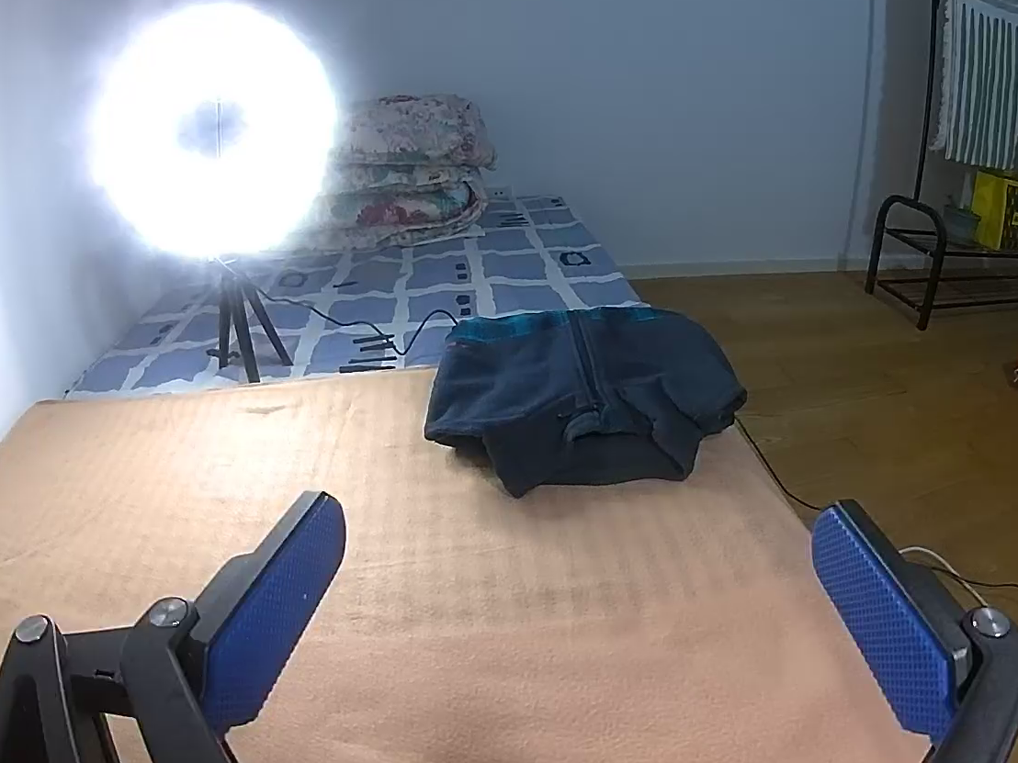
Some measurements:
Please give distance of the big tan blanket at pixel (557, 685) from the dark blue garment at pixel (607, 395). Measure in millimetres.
287
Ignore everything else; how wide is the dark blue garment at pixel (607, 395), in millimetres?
309
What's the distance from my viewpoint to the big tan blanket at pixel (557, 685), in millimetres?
339
